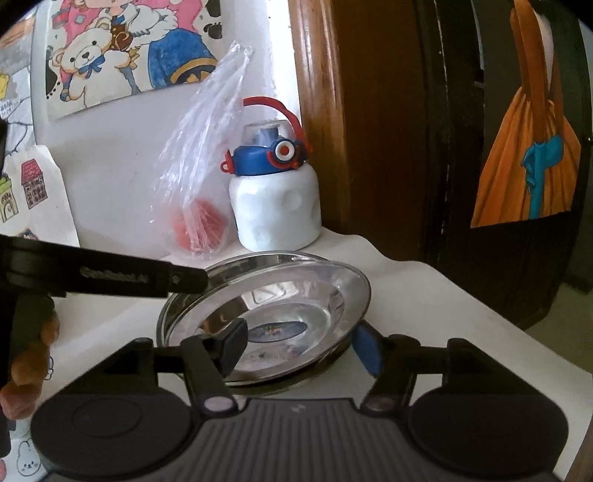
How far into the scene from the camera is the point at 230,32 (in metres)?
0.299

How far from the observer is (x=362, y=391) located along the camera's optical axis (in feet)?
0.533

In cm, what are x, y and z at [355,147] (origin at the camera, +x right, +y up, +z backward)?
(7.3, 14.7, -33.9)

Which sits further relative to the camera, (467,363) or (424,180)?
(424,180)

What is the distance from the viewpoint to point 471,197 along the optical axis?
0.495 m

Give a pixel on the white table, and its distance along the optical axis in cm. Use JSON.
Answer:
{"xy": [426, 293], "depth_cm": 23.7}

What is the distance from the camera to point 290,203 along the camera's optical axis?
304mm

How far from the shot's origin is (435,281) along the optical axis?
24.7 centimetres

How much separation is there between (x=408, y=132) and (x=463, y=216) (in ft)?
0.806

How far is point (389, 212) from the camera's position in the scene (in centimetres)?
43.0

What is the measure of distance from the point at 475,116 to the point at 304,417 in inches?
23.07

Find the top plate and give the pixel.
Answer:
[296,296]

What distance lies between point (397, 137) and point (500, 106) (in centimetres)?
30.9

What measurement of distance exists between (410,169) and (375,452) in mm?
463

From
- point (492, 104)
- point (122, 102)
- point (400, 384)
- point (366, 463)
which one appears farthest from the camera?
point (492, 104)

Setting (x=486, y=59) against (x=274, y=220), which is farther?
(x=486, y=59)

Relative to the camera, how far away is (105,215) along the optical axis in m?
0.301

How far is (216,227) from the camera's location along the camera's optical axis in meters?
0.334

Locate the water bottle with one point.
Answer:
[274,211]

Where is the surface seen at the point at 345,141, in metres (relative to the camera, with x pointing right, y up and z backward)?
(0.058, 0.149, -0.327)
